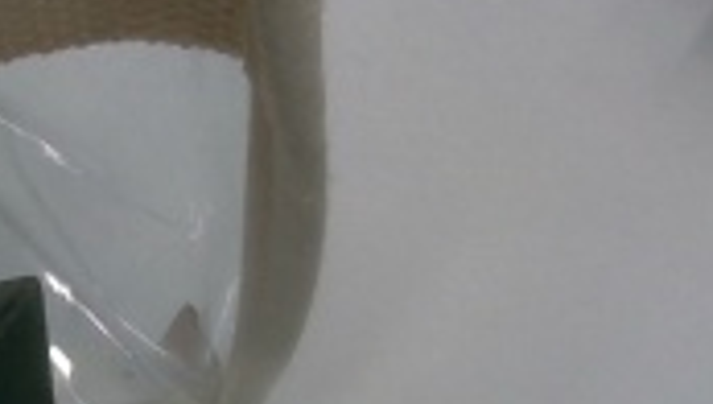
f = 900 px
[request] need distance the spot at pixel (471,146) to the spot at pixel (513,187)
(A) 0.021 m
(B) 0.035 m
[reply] (A) 0.021 m
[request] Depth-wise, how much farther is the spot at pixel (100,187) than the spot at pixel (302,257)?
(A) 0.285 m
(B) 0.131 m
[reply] (B) 0.131 m
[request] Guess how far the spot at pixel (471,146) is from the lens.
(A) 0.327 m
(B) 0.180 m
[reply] (A) 0.327 m
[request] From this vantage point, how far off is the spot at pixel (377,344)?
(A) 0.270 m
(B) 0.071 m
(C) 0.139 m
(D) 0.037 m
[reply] (A) 0.270 m
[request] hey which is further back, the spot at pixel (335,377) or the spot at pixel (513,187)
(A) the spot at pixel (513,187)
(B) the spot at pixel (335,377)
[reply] (A) the spot at pixel (513,187)
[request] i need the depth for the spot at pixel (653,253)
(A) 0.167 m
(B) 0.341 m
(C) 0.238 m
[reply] (B) 0.341 m
